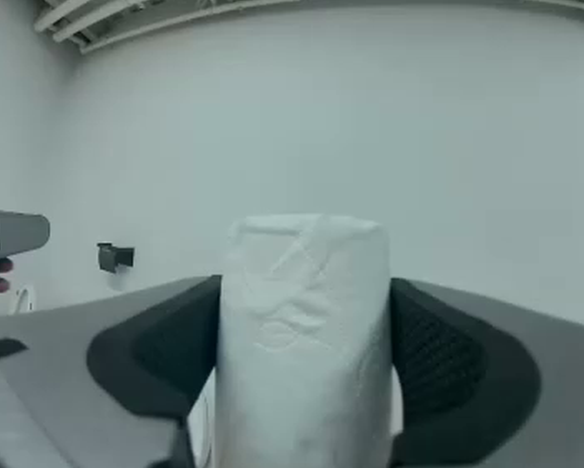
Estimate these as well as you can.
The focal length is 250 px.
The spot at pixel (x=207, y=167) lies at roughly 1.127 metres from the camera.
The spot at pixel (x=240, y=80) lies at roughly 1.108 metres from the camera.
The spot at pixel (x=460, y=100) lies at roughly 0.879 metres from the camera.
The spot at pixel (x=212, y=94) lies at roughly 1.140 metres from the camera.
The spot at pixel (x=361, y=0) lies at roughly 0.966 metres from the camera.
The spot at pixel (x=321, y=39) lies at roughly 1.019 metres from the camera.
